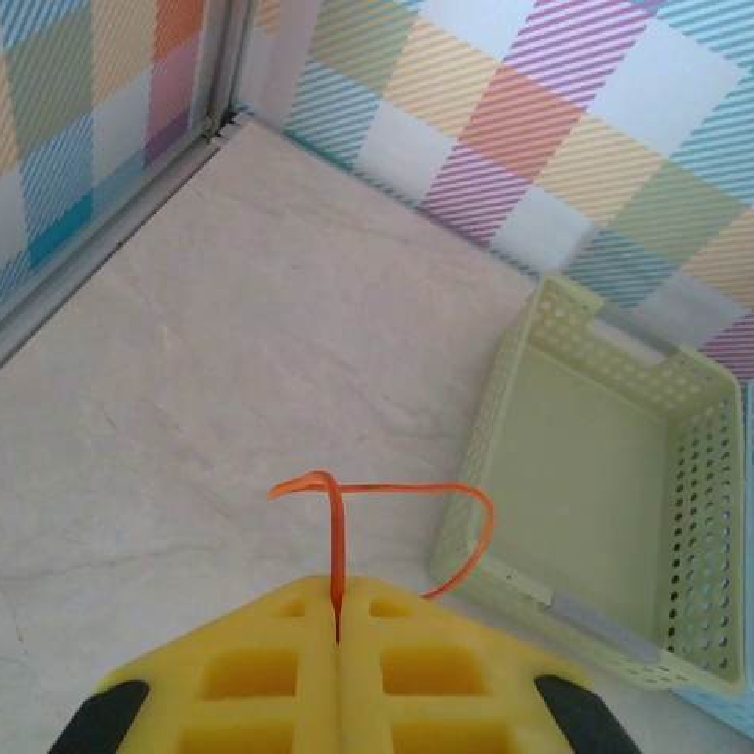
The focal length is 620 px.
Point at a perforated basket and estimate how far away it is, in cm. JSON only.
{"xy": [605, 448], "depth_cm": 57.0}
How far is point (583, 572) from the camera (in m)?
0.495
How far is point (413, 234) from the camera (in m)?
0.645
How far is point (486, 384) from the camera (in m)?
0.568
